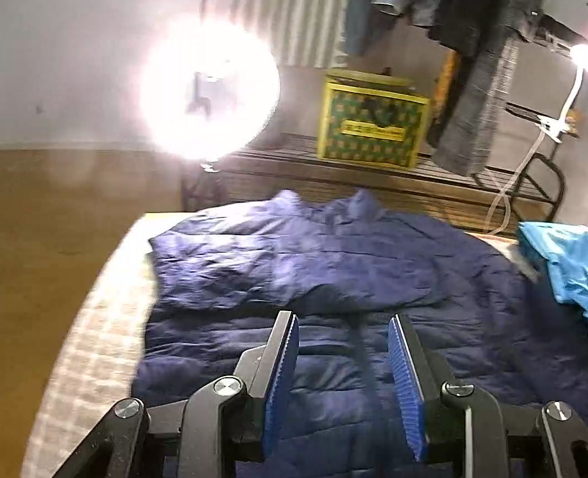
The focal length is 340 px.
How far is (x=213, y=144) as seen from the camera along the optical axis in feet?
2.212

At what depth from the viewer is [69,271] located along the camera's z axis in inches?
36.44

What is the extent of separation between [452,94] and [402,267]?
0.698 metres

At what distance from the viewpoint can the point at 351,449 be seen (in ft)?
0.977

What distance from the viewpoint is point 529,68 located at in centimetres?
113.0

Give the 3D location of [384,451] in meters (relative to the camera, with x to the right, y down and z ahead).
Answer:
(0.085, 0.219, 0.291)

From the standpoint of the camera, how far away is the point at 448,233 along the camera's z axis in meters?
0.646

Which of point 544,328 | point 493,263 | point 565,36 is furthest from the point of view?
point 565,36

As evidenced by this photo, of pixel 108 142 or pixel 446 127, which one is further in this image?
pixel 108 142

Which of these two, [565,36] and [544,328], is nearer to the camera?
[544,328]

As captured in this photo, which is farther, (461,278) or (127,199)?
(127,199)

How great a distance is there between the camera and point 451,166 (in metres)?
0.954

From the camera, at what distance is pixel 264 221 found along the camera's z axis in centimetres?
64.6

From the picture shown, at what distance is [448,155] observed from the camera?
95.2 centimetres

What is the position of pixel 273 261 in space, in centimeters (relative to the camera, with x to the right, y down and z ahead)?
(-3.3, 3.7, 55.1)

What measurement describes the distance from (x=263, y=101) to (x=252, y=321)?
471 mm

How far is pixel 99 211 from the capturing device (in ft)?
3.872

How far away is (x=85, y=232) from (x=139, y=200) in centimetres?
26.6

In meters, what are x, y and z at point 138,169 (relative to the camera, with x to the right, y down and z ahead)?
(-0.732, -0.315, 1.446)

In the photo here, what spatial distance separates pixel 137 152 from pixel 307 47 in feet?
3.581

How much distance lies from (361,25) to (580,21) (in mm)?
976

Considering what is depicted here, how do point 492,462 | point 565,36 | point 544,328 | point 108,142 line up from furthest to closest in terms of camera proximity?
point 108,142 → point 565,36 → point 544,328 → point 492,462

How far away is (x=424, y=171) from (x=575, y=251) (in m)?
0.675
